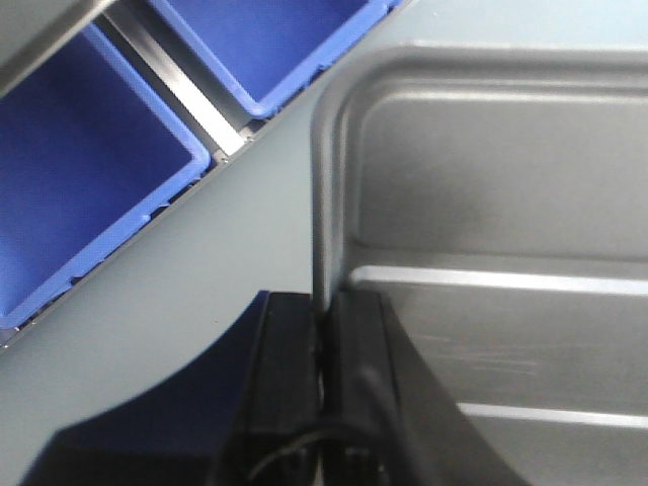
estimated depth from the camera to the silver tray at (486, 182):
11.4 cm
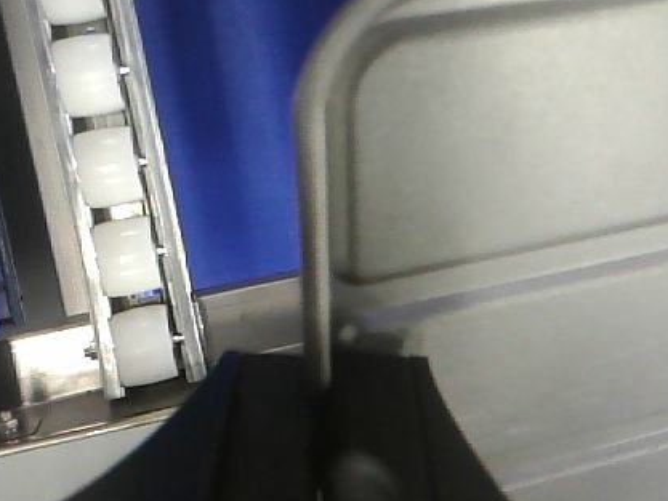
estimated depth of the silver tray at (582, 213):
13.8 cm
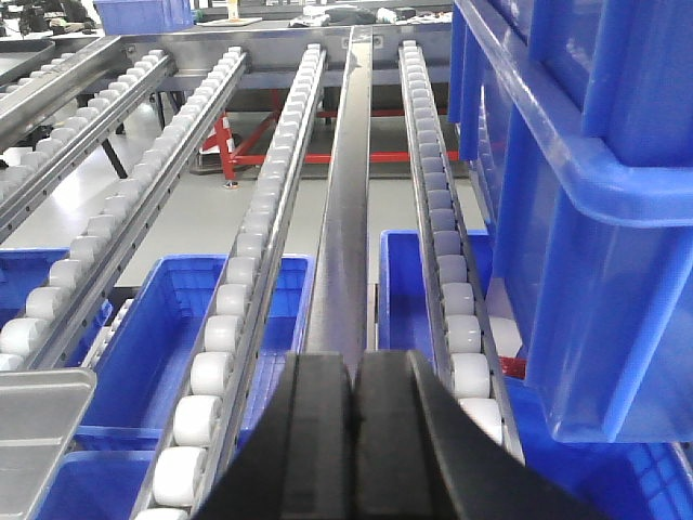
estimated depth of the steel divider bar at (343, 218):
50.7 cm
